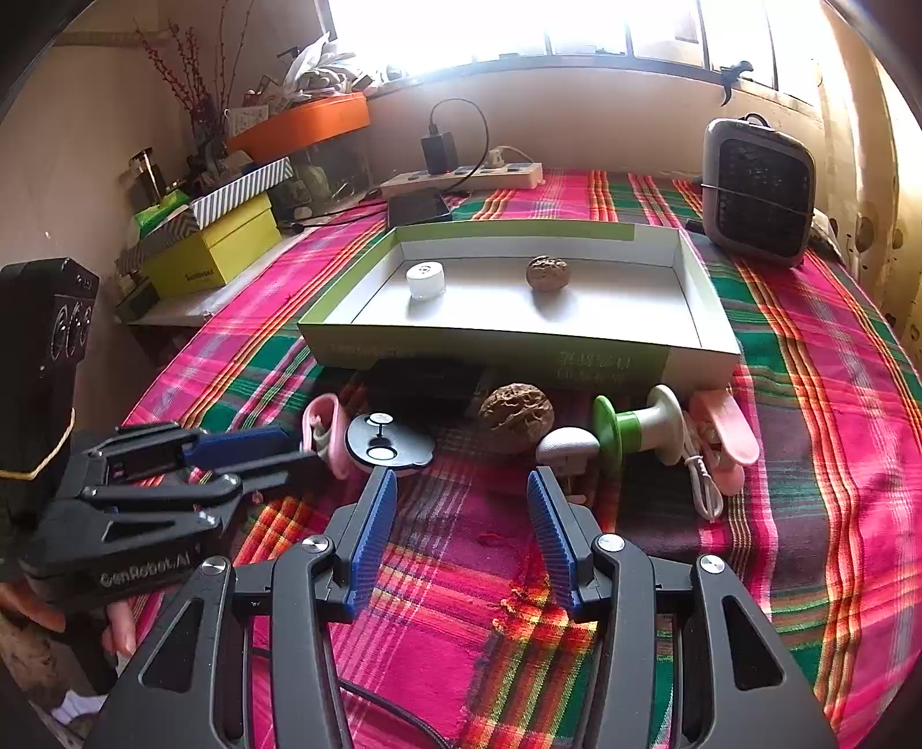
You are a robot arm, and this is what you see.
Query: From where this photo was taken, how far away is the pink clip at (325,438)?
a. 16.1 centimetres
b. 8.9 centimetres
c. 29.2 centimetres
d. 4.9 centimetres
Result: a
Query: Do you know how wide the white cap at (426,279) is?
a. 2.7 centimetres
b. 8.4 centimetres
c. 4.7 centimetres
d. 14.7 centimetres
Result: a
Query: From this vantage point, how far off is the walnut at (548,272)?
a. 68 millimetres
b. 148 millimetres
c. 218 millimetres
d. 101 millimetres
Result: c
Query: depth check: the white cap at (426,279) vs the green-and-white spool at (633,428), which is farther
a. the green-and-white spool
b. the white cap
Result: b
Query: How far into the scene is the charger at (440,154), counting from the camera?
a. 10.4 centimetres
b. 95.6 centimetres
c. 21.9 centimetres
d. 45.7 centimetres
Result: d
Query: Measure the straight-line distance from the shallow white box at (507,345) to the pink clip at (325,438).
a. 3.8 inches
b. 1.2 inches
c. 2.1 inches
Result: a
